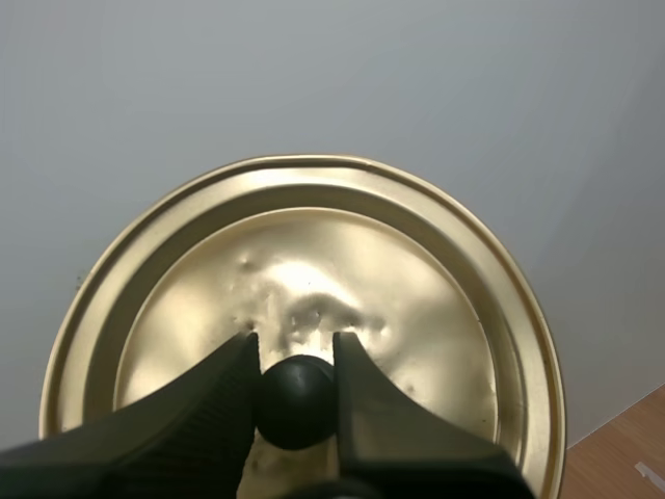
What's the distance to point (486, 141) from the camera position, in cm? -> Maybe 36.8 cm.
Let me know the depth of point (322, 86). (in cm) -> Maybe 33.7 cm.
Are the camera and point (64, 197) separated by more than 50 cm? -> No
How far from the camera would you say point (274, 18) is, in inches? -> I'd estimate 12.6 in.
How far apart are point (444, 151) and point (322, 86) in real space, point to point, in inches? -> Around 4.7 in.
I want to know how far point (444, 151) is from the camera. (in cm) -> Roughly 35.8 cm from the viewpoint.
